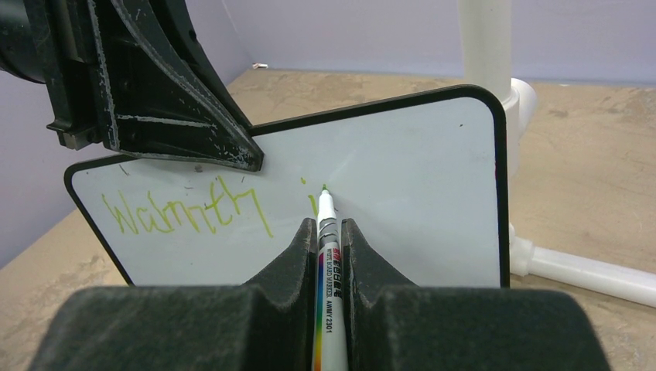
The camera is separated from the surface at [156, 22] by 16.5 cm.
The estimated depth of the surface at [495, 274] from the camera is 20.8 cm.
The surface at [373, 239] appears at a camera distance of 21.2 cm.
